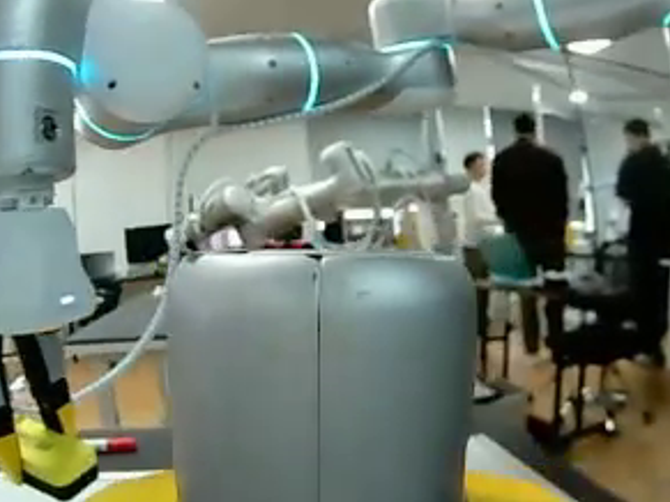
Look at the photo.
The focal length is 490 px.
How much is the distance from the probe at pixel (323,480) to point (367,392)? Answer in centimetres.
1.5 cm

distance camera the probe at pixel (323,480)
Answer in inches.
2.6 in

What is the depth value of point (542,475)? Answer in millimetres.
411 mm

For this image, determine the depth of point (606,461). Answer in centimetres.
173.6 cm

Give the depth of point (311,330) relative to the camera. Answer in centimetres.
6.7 cm

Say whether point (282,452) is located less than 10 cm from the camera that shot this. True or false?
True

